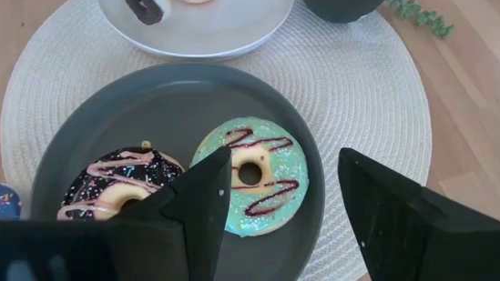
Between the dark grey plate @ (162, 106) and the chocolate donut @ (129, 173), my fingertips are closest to the chocolate donut.
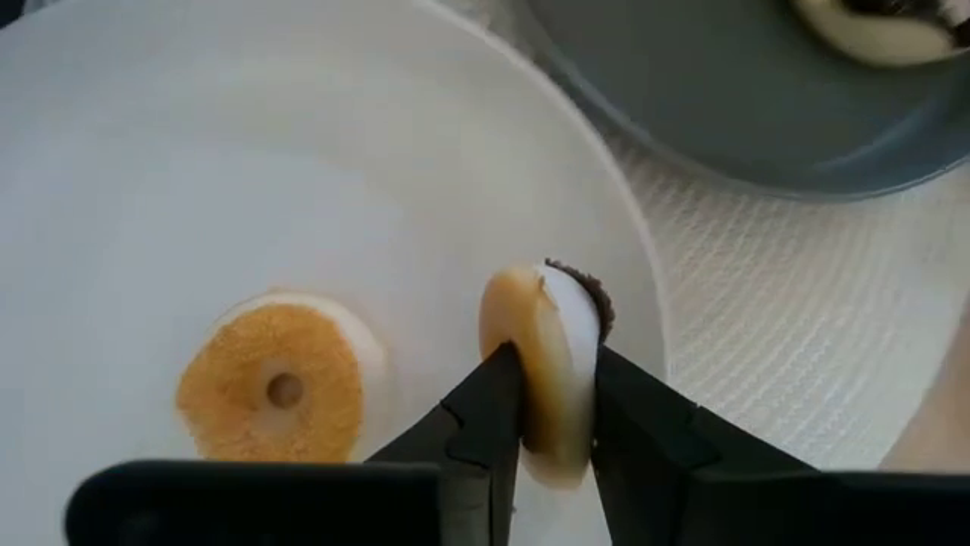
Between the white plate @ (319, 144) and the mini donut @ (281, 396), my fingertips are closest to the mini donut.
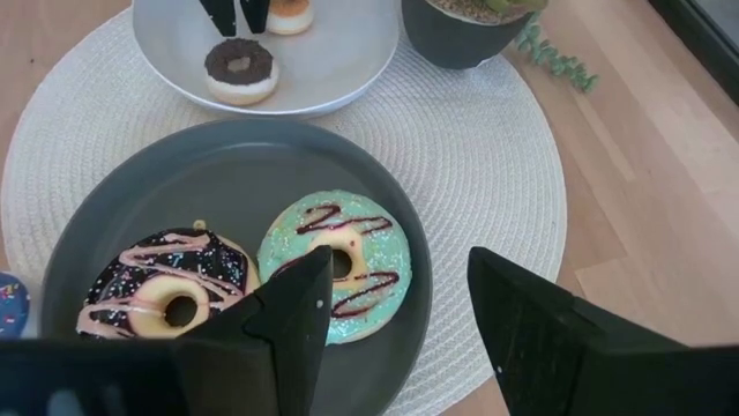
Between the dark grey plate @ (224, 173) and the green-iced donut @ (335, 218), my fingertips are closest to the green-iced donut.
